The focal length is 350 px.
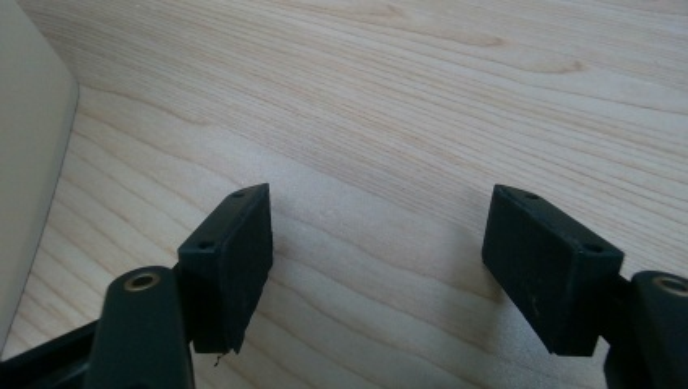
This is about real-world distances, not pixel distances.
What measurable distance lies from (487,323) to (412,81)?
0.094m

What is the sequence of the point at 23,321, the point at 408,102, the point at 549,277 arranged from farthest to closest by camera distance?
the point at 408,102
the point at 23,321
the point at 549,277

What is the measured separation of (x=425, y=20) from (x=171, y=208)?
135 millimetres

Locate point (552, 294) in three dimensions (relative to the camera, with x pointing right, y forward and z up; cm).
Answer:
(4.0, 6.7, -1.9)

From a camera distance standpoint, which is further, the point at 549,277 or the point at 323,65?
the point at 323,65

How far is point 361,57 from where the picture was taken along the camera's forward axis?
15.0 cm

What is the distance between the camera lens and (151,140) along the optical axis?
0.428 feet

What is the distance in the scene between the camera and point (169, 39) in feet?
0.519

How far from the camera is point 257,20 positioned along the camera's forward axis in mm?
163

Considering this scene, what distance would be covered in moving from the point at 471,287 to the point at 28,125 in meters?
0.148

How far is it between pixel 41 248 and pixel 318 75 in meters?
0.113

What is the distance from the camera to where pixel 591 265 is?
61mm

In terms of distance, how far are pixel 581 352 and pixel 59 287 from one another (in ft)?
0.445

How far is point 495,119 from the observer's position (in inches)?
5.24

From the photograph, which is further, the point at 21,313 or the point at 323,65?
the point at 323,65

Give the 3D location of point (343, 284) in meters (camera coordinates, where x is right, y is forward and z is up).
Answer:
(0.000, 0.103, -0.027)

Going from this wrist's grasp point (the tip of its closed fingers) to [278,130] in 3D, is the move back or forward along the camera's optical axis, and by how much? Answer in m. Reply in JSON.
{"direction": "forward", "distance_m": 0.019}

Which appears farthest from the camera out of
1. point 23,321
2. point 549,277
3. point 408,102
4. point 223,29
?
point 223,29

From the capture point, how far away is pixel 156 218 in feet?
0.377

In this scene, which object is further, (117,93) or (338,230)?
(117,93)

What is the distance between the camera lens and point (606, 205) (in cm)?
11.5

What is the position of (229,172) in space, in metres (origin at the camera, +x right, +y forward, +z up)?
(-0.040, 0.123, 0.007)

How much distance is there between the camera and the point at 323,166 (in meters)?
0.124

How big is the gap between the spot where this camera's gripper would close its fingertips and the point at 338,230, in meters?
0.012

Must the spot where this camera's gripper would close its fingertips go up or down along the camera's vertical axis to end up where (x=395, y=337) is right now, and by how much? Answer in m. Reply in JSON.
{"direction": "down", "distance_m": 0.033}

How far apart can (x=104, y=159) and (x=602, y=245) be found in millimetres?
149

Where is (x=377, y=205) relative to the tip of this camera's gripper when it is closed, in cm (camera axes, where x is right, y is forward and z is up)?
(0.2, 0.4, 0.3)
